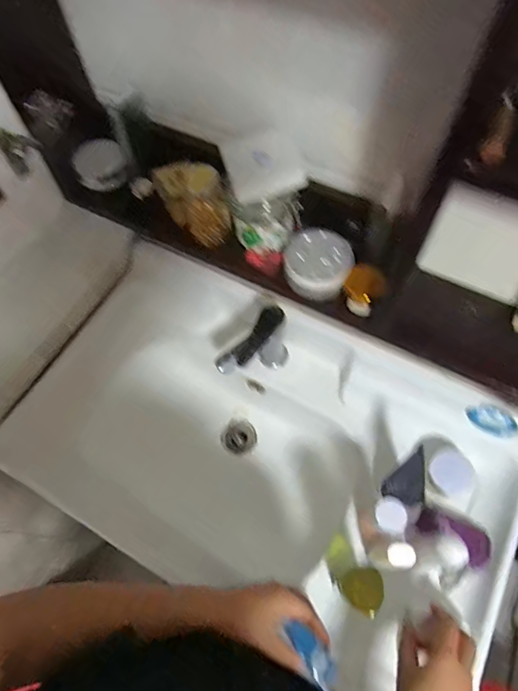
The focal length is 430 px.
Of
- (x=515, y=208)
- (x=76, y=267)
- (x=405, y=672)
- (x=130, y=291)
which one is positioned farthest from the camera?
(x=130, y=291)

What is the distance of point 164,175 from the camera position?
0.523 m

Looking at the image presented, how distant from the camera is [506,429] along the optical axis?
0.660 meters

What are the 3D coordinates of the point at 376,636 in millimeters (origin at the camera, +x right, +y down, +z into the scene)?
(165, 409, 599)

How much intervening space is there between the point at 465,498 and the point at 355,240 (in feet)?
1.471

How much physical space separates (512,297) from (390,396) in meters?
0.307

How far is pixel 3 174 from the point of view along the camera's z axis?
19.91 inches

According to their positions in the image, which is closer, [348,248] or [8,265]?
[348,248]

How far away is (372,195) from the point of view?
0.432m

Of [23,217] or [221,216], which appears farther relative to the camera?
[23,217]

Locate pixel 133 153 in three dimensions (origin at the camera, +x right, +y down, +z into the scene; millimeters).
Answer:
(-155, -237, 528)

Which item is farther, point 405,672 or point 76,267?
point 76,267

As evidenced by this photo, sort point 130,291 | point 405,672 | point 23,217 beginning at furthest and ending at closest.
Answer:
point 130,291
point 23,217
point 405,672

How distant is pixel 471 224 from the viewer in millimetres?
439

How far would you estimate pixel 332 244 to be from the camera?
18.98 inches

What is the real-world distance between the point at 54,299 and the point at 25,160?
250mm

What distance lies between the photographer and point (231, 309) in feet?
2.737

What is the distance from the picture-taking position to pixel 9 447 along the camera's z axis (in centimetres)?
73.0

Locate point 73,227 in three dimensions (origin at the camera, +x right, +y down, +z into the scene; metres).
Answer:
(-0.280, -0.178, 0.645)

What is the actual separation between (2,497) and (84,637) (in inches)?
21.51

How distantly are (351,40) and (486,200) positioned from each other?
19.5 centimetres

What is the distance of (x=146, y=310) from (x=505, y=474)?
0.675 m

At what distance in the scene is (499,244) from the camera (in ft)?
1.440
